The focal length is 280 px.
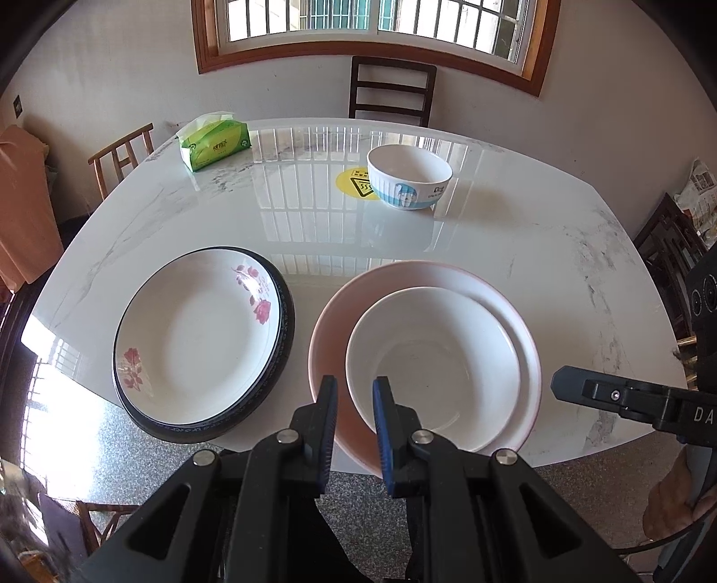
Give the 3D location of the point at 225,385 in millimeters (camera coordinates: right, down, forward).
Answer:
(-102, 60, 196)

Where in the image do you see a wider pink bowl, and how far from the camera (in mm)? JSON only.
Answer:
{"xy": [326, 332], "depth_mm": 164}

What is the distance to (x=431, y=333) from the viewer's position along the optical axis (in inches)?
7.59

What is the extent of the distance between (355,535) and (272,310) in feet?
2.70

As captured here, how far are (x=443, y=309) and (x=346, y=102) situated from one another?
1149mm

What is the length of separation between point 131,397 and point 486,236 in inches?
17.19

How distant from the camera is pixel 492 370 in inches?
6.64

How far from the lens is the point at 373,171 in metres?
0.30

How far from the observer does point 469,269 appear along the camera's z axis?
0.30 m

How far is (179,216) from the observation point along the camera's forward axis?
337 mm

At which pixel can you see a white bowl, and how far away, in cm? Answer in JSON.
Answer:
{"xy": [430, 359], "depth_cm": 19.7}

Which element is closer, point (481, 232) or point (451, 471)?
point (451, 471)

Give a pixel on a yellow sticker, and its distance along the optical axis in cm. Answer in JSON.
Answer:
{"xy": [354, 181], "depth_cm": 38.4}

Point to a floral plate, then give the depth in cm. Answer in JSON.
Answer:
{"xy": [192, 336], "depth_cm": 22.1}

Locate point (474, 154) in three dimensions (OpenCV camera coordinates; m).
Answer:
(0.263, -0.338, 0.488)

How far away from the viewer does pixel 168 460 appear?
2.335 ft

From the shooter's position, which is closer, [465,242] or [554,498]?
[554,498]

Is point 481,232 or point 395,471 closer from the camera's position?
point 395,471

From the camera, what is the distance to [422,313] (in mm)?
188

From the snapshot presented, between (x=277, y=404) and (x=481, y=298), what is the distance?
0.585ft

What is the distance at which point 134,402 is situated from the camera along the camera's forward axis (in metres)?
0.16

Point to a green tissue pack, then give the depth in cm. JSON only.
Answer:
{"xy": [214, 141], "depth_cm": 39.3}
